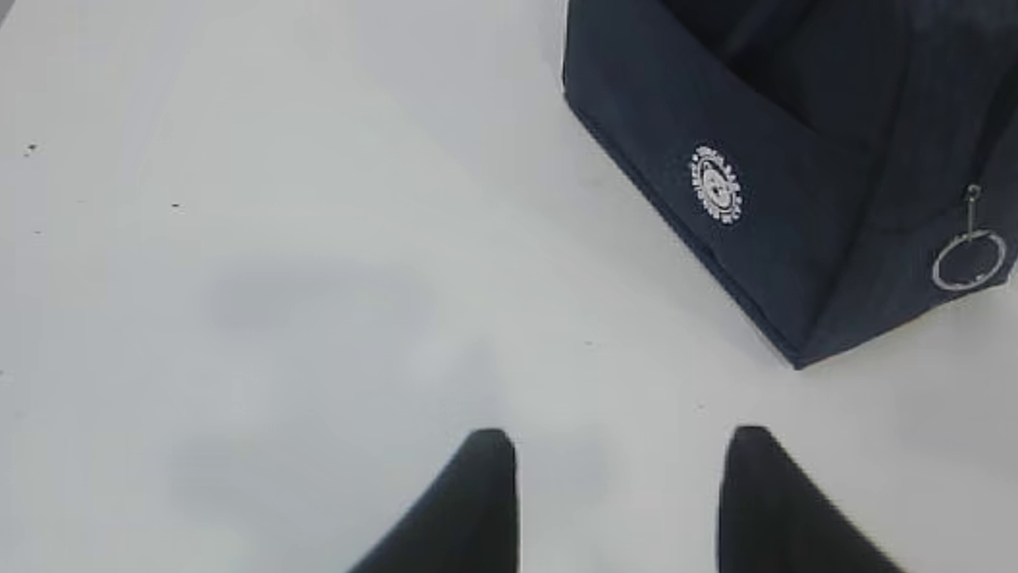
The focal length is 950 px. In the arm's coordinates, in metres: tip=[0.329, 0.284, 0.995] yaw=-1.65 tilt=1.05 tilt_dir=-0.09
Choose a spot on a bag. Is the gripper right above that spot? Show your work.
Bag: at (831, 68)
Going straight down, the gripper lands: below the picture
Error right in the picture ≈ 0.074 m
Error up in the picture ≈ 0.192 m
Picture right, in the arm's axes = (cos(yaw), sin(yaw)) = (cos(-1.65), sin(-1.65)) = (-0.079, -0.997)
Picture up, in the arm's axes = (-sin(yaw), cos(yaw)) = (0.997, -0.079)
Move = error right × picture right + error up × picture up = 0.074 × (-0.079, -0.997) + 0.192 × (0.997, -0.079) = (0.186, -0.089) m
Goal = tip + move = (0.329, 0.284) + (0.186, -0.089) = (0.515, 0.195) m
Distance to move = √(0.186² + (-0.089)²) = 0.206 m
Lined up (within 0.02 m)? 0.206 ≥ 0.02, so no
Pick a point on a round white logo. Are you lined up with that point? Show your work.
Round white logo: at (716, 188)
Going straight down, the gripper lands: below the picture
Error right in the picture ≈ 0.048 m
Error up in the picture ≈ 0.213 m
Picture right, in the arm's axes = (cos(yaw), sin(yaw)) = (cos(-1.65), sin(-1.65)) = (-0.079, -0.997)
Picture up, in the arm's axes = (-sin(yaw), cos(yaw)) = (0.997, -0.079)
Move = error right × picture right + error up × picture up = 0.048 × (-0.079, -0.997) + 0.213 × (0.997, -0.079) = (0.209, -0.065) m
Goal = tip + move = (0.329, 0.284) + (0.209, -0.065) = (0.538, 0.219) m
Distance to move = √(0.209² + (-0.065)²) = 0.219 m
Lined up (within 0.02 m)? 0.219 ≥ 0.02, so no
